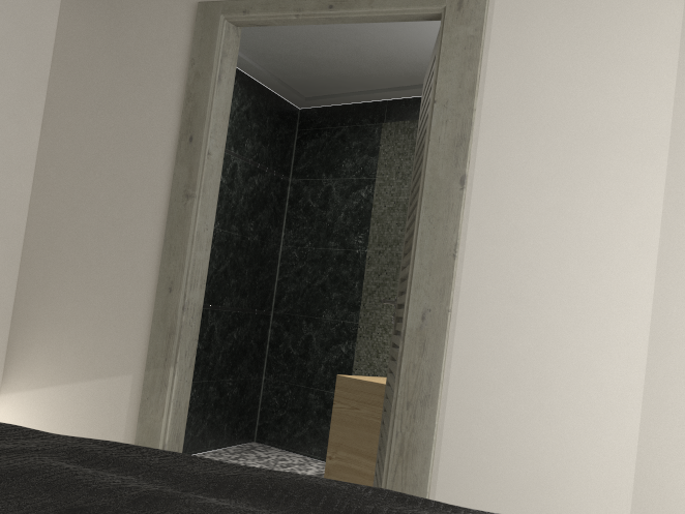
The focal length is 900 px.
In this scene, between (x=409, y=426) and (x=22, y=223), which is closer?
(x=409, y=426)

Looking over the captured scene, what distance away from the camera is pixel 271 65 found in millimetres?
6570

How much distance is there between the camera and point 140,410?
4.27 m

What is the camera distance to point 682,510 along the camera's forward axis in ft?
10.3

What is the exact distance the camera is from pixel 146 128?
176 inches

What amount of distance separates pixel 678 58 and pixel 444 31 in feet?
3.10

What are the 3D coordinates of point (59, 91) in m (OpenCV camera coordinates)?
(-1.43, -0.84, 4.80)

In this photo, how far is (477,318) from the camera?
351 cm

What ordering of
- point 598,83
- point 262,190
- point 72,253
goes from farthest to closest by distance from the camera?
point 262,190 > point 72,253 > point 598,83

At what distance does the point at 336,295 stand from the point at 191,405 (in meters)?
1.37

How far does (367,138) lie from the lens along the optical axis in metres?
7.04

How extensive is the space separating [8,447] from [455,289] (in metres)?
2.03

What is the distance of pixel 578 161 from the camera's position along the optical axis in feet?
11.2

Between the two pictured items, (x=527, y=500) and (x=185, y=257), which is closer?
(x=527, y=500)

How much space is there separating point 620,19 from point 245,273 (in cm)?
423

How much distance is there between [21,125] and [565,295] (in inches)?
113

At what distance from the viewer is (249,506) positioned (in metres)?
1.64

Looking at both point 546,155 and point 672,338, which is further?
point 546,155

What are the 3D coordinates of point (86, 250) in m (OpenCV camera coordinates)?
(-1.24, -0.03, 4.57)

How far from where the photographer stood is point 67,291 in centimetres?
460

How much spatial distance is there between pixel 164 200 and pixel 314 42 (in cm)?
197

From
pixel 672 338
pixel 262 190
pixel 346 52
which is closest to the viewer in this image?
pixel 672 338

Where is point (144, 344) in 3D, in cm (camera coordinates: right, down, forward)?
(-91, 41, 432)
